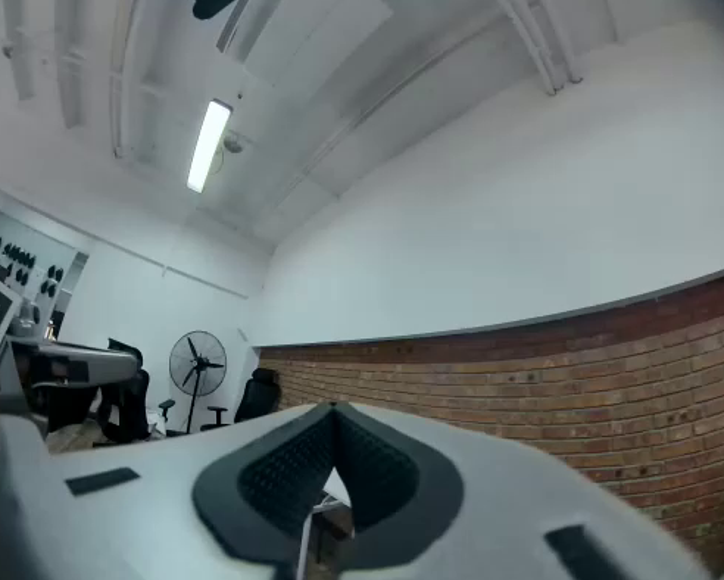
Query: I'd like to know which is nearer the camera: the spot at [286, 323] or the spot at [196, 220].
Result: spot at [286, 323]
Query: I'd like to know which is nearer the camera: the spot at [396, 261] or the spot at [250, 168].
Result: spot at [396, 261]
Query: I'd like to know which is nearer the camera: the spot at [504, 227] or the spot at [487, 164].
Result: spot at [504, 227]
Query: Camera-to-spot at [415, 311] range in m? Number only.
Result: 1.21
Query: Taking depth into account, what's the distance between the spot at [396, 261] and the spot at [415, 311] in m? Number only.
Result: 0.39
